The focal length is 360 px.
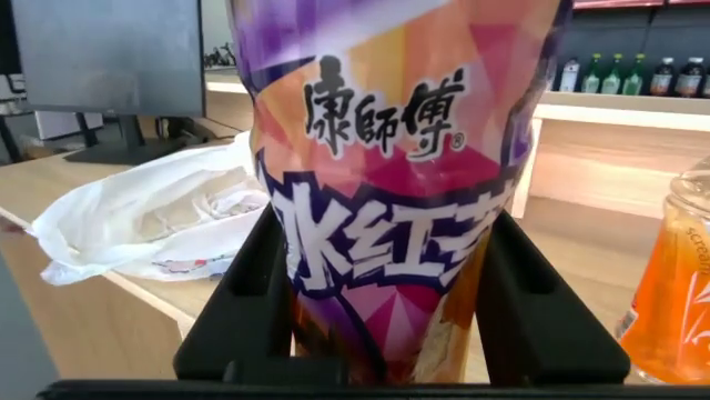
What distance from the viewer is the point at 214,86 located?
817 millimetres

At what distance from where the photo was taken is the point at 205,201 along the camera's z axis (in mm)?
622

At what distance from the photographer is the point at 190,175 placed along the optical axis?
605mm

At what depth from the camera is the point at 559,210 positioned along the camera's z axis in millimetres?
579

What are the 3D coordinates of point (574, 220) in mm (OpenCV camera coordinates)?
(334, 28, 549)

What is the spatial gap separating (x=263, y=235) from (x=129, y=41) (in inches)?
37.99

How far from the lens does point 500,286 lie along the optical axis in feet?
0.274

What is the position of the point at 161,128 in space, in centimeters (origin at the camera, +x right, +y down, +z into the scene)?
(-55.3, -21.2, 102.6)

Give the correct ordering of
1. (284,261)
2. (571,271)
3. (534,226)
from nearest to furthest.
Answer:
(284,261) → (571,271) → (534,226)

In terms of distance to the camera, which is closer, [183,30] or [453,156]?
[453,156]

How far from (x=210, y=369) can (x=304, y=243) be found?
28 millimetres

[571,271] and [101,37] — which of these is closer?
[571,271]

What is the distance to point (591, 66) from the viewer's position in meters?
1.862

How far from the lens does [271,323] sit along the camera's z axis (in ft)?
0.236

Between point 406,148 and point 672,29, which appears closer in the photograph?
point 406,148

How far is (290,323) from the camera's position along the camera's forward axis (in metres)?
0.088

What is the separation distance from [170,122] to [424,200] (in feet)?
3.668

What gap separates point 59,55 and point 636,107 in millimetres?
1179

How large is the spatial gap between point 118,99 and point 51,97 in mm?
195

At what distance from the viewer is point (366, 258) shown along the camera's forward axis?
71 mm

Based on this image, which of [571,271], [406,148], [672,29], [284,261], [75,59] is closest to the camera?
[406,148]

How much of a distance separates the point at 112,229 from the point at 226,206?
0.546ft

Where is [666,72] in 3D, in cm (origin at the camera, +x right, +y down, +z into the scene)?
(138.8, -58.0, 160.3)
